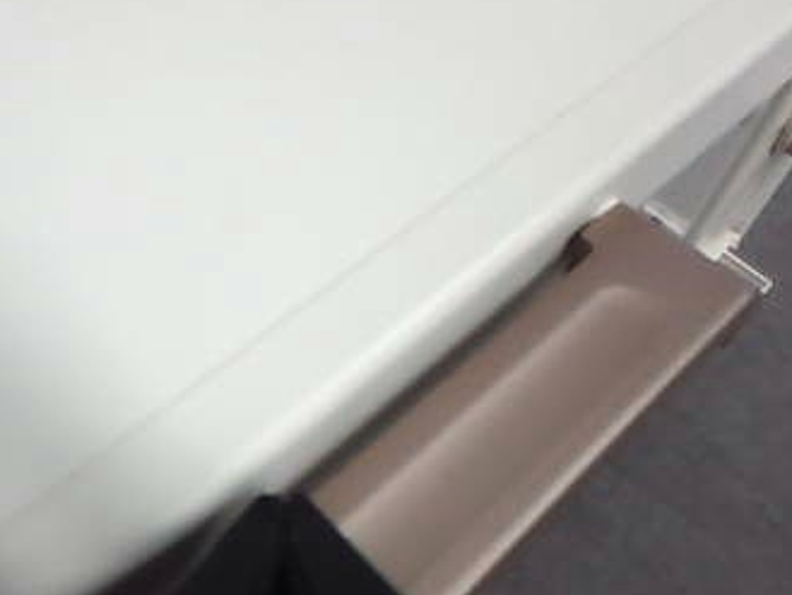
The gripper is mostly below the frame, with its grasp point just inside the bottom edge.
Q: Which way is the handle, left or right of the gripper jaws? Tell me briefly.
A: Right.
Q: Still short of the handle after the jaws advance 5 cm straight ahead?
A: No.
